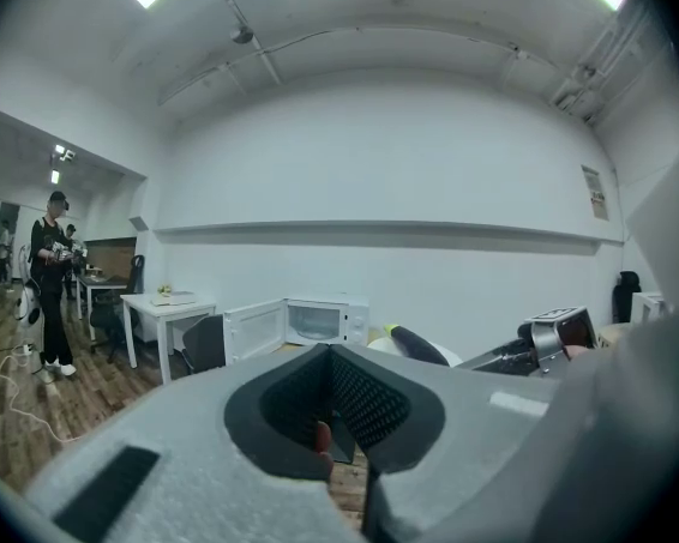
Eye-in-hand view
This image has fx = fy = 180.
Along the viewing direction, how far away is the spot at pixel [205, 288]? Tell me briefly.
Approximately 1.504 m.
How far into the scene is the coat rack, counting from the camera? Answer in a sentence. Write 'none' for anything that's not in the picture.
none
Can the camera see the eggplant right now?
yes
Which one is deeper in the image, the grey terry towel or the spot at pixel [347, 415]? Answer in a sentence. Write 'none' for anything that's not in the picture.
none
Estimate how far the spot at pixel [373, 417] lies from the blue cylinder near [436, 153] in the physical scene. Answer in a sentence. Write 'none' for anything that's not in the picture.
none
